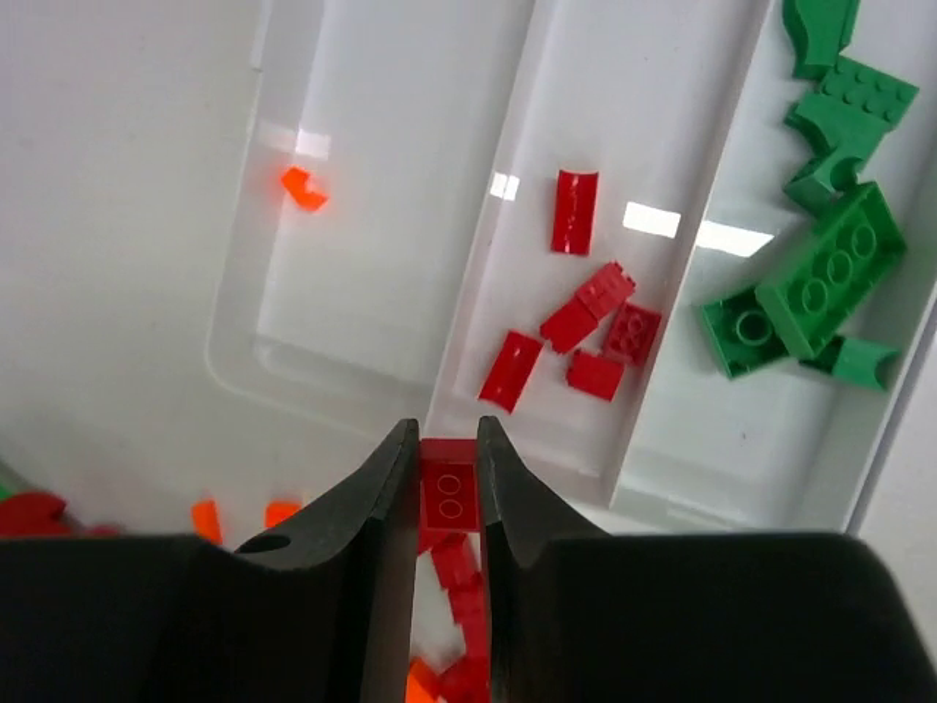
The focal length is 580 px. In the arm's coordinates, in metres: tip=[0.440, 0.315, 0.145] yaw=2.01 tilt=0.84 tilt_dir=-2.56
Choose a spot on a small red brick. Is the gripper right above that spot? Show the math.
Small red brick: at (450, 491)
Spot straight below the gripper: (495, 389)
Gap right in the image ≈ 0.001 m
Gap up in the image ≈ -0.014 m
Image right, in the arm's axes = (cos(yaw), sin(yaw)) = (cos(2.01), sin(2.01)) = (-0.425, 0.905)
Image up, in the arm's axes = (-sin(yaw), cos(yaw)) = (-0.905, -0.425)
Move = gap right × image right + gap up × image up = 0.001 × (-0.425, 0.905) + (-0.014) × (-0.905, -0.425) = (0.012, 0.007) m
Goal = tip + move = (0.440, 0.315) + (0.012, 0.007) = (0.452, 0.322) m
Length of the move = √(0.012² + 0.007²) = 0.014 m
Lined up (within 0.02 m)? 0.014 < 0.02, so yes
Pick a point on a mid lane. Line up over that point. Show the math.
Mid lane: at (586, 132)
Spot straight below the gripper: (495, 389)
Gap right in the image ≈ 0.040 m
Gap up in the image ≈ 0.108 m
Image right, in the arm's axes = (cos(yaw), sin(yaw)) = (cos(2.01), sin(2.01)) = (-0.425, 0.905)
Image up, in the arm's axes = (-sin(yaw), cos(yaw)) = (-0.905, -0.425)
Move = gap right × image right + gap up × image up = 0.040 × (-0.425, 0.905) + 0.108 × (-0.905, -0.425) = (-0.115, -0.010) m
Goal = tip + move = (0.440, 0.315) + (-0.115, -0.010) = (0.325, 0.305) m
Length of the move = √((-0.115)² + (-0.010)²) = 0.115 m
Lined up already (within 0.02 m)? 0.115 ≥ 0.02, so no
